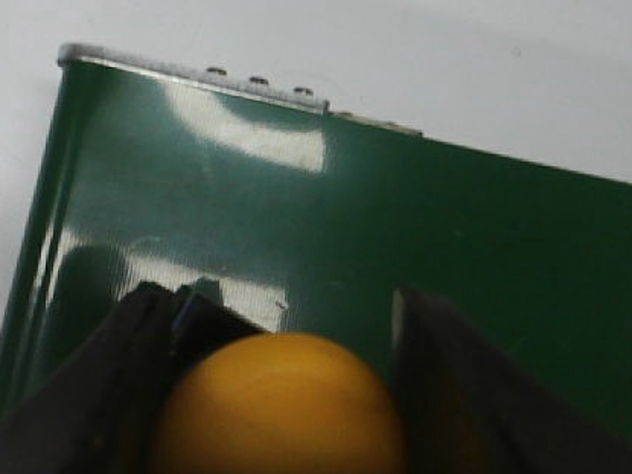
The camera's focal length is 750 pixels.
Operator: How far off is the yellow button @ x=277, y=450 from whoever took this picture?
a) 7 inches b) 4 inches c) 11 inches
Robot: b
Operator: how far behind pixel x=70, y=279, depth-wise, is pixel x=606, y=217?
a) 2 inches b) 4 inches
Robot: a
Operator: In terms of distance to the camera, which is greater: pixel x=136, y=371 or pixel x=185, y=169?
a) pixel x=185, y=169 b) pixel x=136, y=371
Robot: a
Operator: What's the depth to pixel x=12, y=352?
a) 5 inches b) 18 inches c) 8 inches d) 12 inches
Robot: c
